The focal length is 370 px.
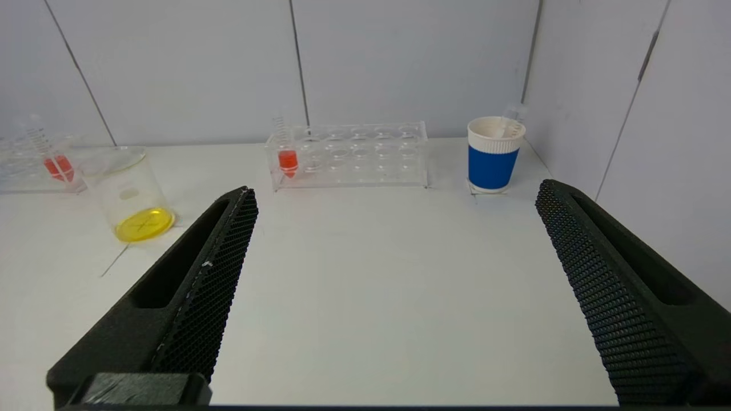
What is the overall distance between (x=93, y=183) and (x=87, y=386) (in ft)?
1.523

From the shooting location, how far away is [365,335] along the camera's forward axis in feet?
1.165

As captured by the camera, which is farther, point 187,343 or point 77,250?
point 77,250

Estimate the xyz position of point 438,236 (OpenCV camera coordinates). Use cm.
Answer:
(8.8, 3.2, 46.8)

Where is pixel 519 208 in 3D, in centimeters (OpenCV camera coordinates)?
(20.6, -0.3, 50.7)

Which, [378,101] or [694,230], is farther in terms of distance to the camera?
[378,101]

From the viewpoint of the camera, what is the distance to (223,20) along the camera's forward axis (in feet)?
1.993

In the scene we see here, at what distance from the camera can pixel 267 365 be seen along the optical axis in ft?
1.097

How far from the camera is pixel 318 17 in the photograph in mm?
601

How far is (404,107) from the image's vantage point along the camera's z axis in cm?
68.6

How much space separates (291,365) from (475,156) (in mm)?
355

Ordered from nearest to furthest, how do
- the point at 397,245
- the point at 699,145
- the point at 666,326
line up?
the point at 666,326
the point at 699,145
the point at 397,245

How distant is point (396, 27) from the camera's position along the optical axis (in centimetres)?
60.8

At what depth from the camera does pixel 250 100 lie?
2.249 ft

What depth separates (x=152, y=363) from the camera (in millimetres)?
67

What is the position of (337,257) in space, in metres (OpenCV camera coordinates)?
(-0.037, 0.056, 0.445)

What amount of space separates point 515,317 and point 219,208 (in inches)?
13.10

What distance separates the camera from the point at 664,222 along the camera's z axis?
0.342 m

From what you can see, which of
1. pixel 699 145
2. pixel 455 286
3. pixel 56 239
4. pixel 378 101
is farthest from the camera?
pixel 378 101

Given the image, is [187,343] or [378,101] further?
[378,101]

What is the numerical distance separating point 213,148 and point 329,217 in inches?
13.24

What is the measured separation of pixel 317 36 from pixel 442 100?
246 mm

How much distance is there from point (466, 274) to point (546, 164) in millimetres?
295
